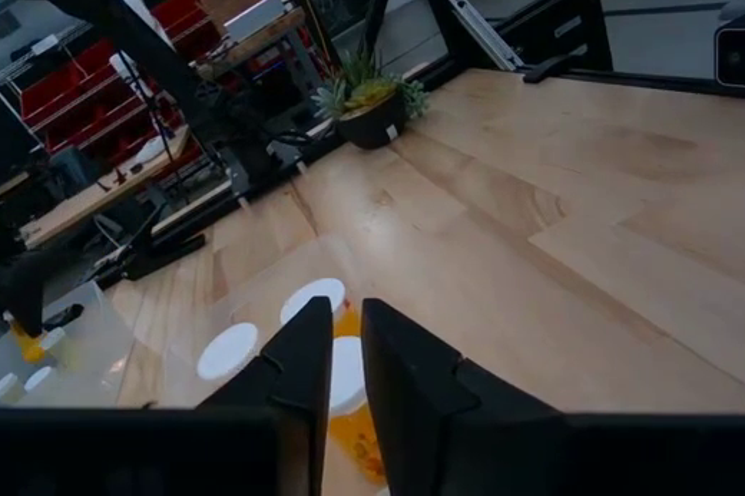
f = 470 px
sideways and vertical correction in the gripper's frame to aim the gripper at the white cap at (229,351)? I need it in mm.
Left 62 mm, down 107 mm
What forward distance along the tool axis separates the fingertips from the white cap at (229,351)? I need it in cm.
15.2 cm
